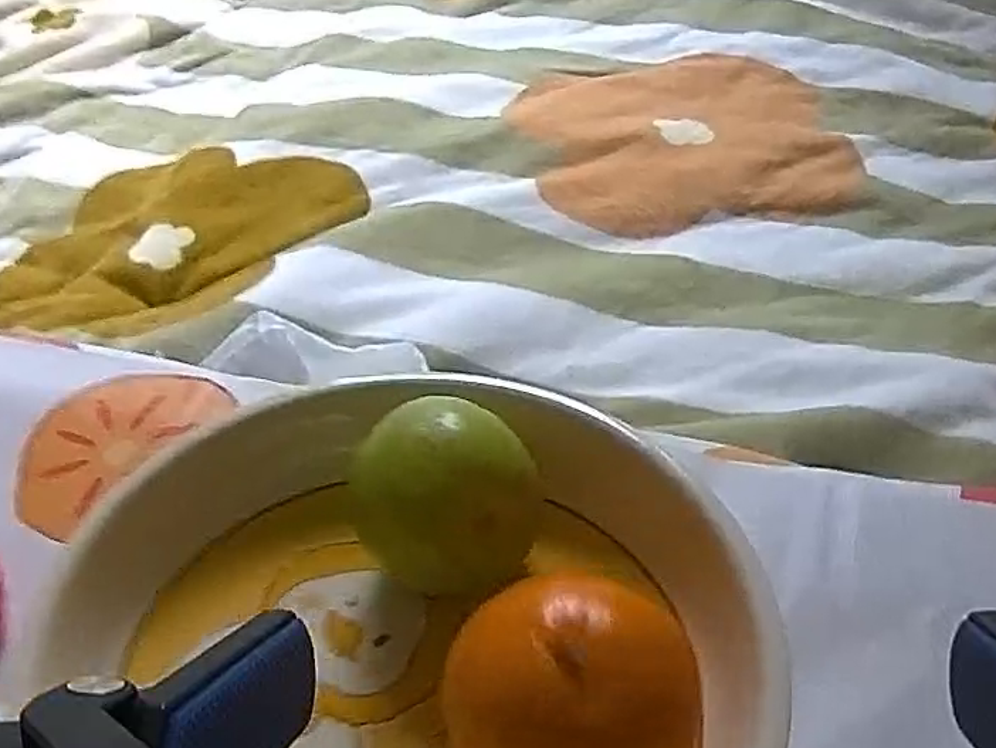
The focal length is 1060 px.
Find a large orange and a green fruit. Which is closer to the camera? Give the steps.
Large orange: at (566, 694), depth ≈ 22.5 cm
Green fruit: at (449, 503), depth ≈ 28.1 cm
Compare the depths: 22.5 < 28.1
Closer to the camera: large orange
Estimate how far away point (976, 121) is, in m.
0.87
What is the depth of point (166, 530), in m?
0.29
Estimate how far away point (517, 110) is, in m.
0.85
